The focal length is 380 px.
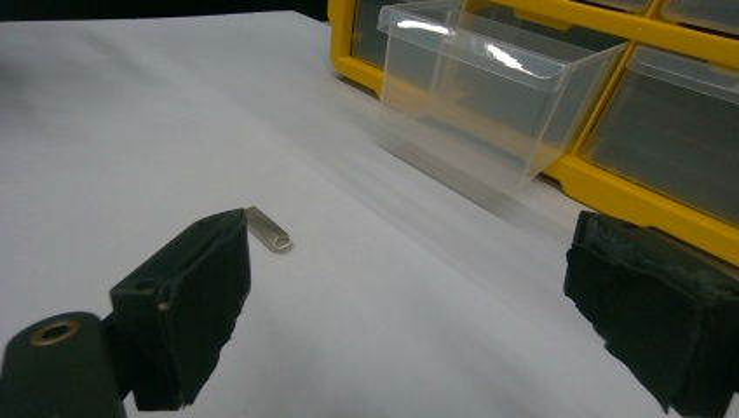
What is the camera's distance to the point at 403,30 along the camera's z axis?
8.90 inches

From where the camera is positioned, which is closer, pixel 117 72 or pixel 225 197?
pixel 225 197

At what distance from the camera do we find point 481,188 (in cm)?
27.4

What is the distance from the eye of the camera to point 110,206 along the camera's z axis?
0.210 m

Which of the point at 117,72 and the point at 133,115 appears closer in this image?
the point at 133,115

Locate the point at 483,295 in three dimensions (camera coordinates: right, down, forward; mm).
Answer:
(59, 45, 195)

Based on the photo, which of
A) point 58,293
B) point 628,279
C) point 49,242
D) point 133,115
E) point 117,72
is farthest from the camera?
point 117,72

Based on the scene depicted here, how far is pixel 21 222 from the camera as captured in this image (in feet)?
0.633

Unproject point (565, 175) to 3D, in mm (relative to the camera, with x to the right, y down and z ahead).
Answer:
(143, -24, 275)

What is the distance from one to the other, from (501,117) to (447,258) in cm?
8.6

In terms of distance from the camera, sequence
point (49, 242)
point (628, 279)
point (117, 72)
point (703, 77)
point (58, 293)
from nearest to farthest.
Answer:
point (628, 279)
point (58, 293)
point (49, 242)
point (703, 77)
point (117, 72)

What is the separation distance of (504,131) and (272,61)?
0.306 metres

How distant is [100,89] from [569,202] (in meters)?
0.389

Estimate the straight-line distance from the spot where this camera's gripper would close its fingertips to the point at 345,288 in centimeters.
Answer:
8.3

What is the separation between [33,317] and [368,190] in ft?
0.586

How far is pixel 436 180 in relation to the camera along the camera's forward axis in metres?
0.276

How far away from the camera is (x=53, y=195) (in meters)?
0.211

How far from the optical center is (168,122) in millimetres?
291

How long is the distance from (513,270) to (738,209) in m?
0.147

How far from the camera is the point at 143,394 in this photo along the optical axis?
65mm

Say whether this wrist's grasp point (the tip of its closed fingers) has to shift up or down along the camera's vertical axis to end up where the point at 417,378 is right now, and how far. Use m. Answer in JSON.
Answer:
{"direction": "down", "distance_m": 0.063}

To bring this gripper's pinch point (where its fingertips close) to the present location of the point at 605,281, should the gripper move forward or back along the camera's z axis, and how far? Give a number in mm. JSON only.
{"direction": "back", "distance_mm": 32}

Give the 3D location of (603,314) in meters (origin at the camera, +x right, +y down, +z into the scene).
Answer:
(0.050, 0.023, 0.080)

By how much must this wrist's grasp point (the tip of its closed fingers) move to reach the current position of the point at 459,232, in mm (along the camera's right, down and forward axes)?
(46, 8, 119)

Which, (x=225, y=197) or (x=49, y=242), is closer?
(x=49, y=242)

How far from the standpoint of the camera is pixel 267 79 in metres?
0.384

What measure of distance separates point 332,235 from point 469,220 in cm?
9.0
